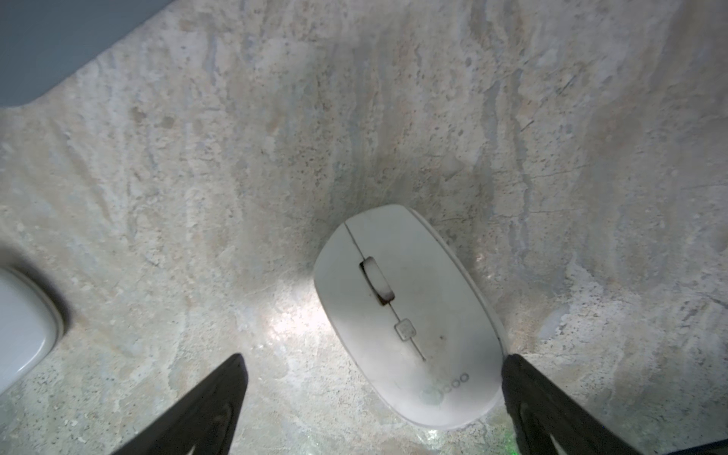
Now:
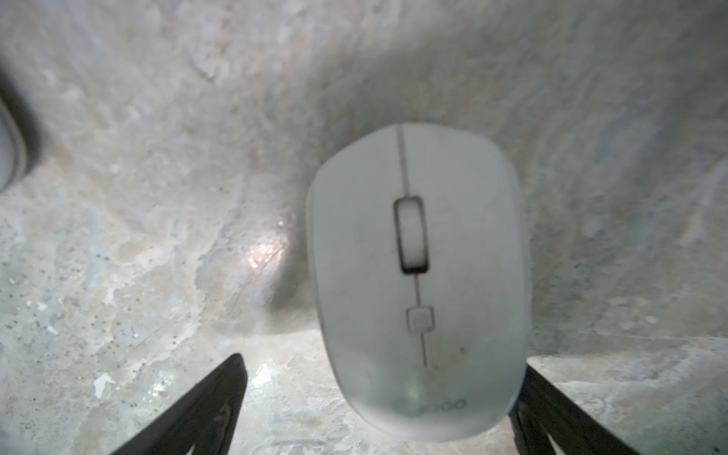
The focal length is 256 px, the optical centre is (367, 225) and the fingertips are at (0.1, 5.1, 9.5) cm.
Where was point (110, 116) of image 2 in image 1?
[107, 294]
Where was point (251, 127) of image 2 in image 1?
[183, 284]
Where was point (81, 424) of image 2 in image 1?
out of view
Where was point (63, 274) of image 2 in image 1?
[87, 396]
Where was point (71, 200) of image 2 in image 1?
[89, 346]
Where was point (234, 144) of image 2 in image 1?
[175, 295]
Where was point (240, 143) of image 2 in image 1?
[179, 294]
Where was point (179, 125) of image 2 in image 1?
[144, 291]
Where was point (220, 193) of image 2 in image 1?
[173, 324]
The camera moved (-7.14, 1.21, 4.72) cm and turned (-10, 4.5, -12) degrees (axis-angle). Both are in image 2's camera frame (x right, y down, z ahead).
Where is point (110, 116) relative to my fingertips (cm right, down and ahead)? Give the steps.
In image 1: (107, 294)
Lens distortion: small, but non-square pixels can throw off triangulation
Depth ~ 7.9 cm
Right of the camera ~ -8.0 cm
Down from the camera ~ -3.2 cm
Offset = (right, down, depth) - fingertips = (-8.0, -3.2, 7.9) - (0.1, 5.1, 9.5) = (-8.1, -8.3, -1.6) cm
Between the fingers? no
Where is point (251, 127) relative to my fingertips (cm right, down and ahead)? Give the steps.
In image 1: (183, 284)
Lens distortion: small
Without the rotation = (183, 284) rotated by (10, -4.5, 12) degrees = (149, 198)
Parallax in x = 149 - 251 = -102 px
Pixels from centre = 149 - 367 = -218 px
Depth = (focal length * move right - pixels from centre * move ahead) / parallax = (256 * (-7.14) - (-218) * 4.72) / (-102) = (-1827.84 - (-1028.96)) / (-102) = -798.88 / (-102) = 7.8 cm
Right of the camera ~ -3.5 cm
Down from the camera ~ -2.8 cm
Offset = (right, down, depth) - fingertips = (-3.5, -2.8, 7.8) - (0.1, 5.1, 9.5) = (-3.6, -7.9, -1.7) cm
Between the fingers? no
